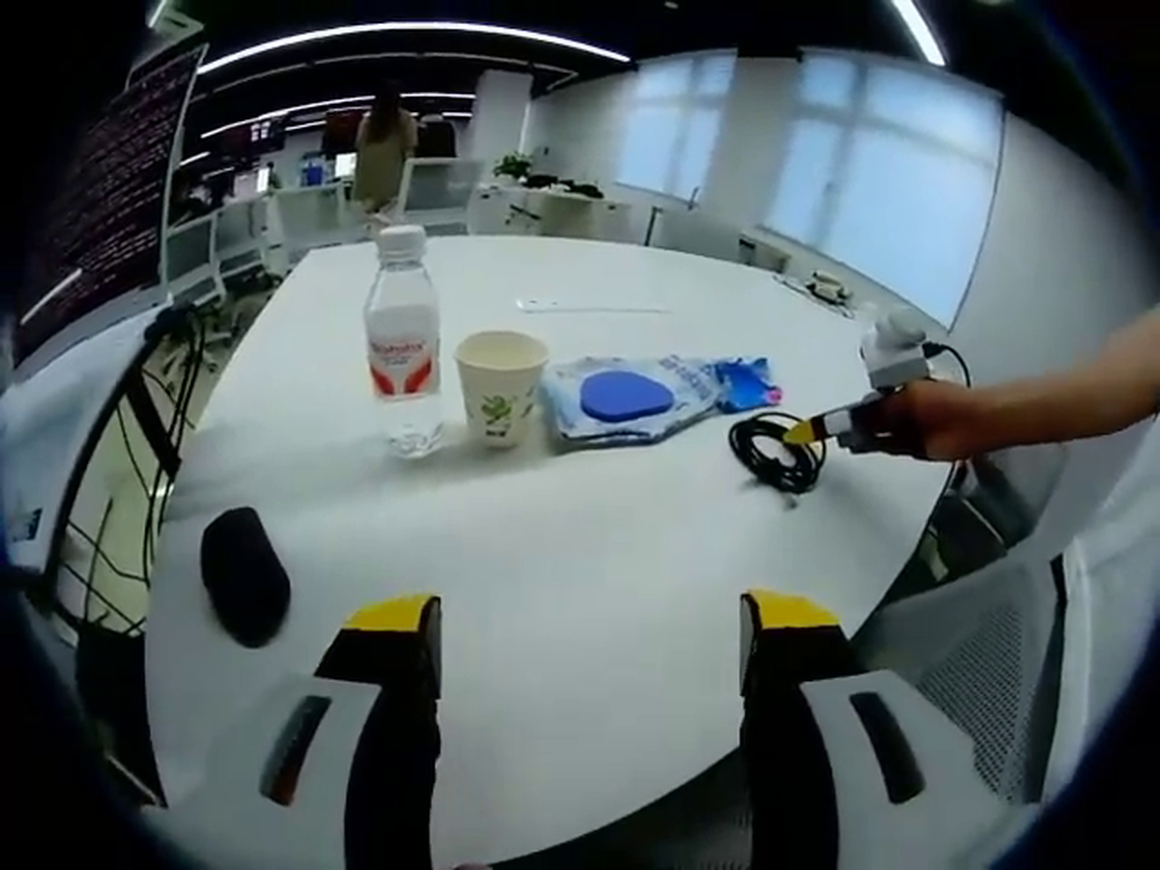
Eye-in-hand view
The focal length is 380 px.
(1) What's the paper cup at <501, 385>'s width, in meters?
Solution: 0.059 meters
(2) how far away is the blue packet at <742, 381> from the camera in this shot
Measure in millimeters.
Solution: 489 millimeters
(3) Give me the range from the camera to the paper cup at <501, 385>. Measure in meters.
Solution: 0.273 meters
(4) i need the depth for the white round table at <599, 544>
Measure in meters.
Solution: 0.261 meters
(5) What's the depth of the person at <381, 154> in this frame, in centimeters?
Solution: 170.0 centimeters
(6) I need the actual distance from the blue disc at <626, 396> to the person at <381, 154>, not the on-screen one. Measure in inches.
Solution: 101.2 inches
